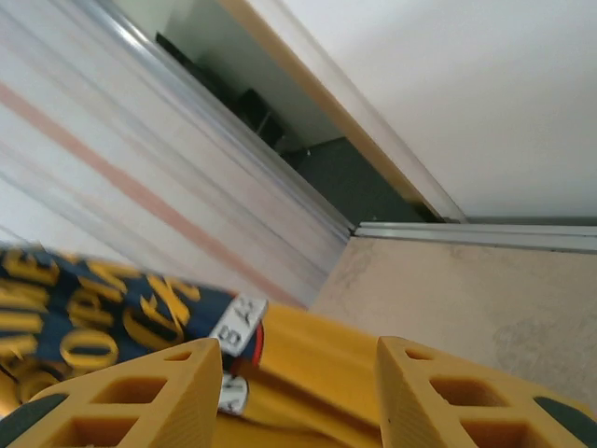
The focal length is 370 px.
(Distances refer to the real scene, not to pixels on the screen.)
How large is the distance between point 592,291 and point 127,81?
864 millimetres

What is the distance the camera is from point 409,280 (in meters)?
0.710

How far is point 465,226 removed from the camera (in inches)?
27.52

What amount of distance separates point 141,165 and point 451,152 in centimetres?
61.0

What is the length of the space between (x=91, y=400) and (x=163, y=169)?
0.782 metres

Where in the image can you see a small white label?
[238,327]

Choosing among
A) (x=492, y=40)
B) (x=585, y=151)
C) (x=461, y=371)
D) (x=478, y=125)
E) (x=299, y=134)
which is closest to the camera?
(x=461, y=371)

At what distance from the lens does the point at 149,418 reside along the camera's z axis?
58 mm

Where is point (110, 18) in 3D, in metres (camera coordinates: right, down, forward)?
(-0.365, -0.399, 0.715)

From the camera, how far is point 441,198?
0.775 m

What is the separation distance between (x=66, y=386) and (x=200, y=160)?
0.796 m

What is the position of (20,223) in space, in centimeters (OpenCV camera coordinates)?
(-50.6, 0.3, 66.9)

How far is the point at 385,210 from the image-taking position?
233.6 cm

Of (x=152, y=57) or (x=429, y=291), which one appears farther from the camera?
(x=152, y=57)

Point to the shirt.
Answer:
[317, 358]

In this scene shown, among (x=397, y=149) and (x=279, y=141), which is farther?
(x=279, y=141)

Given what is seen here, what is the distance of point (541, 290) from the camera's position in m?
0.512

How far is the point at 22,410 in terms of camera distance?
0.061 metres

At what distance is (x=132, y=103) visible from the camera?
75.6 centimetres
